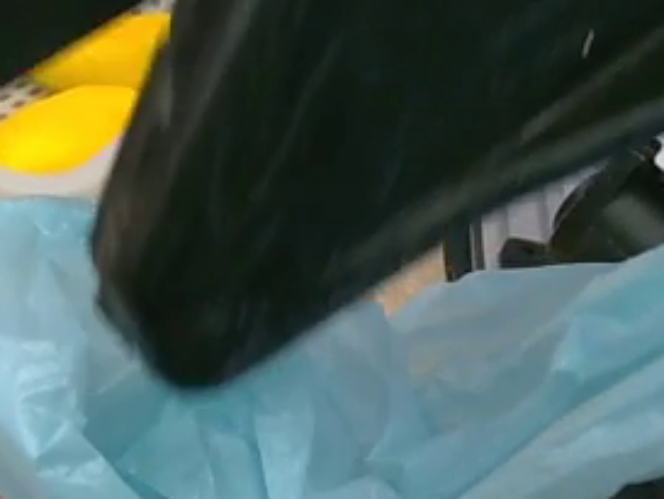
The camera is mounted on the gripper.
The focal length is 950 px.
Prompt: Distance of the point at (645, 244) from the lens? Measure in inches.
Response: Maybe 16.5 inches.

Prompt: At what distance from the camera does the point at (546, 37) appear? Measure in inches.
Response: The camera is 2.9 inches from the point at (546, 37).

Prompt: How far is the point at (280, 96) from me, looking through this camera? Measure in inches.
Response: Close to 2.3 inches.

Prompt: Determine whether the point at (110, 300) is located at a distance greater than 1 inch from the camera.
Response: yes

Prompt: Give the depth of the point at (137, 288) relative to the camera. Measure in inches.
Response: 2.4 inches, roughly.

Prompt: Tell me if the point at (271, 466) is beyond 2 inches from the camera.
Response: yes

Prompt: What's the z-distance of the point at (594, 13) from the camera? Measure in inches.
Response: Looks like 3.0 inches.

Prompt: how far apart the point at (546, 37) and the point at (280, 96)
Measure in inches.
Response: About 1.0 inches apart.

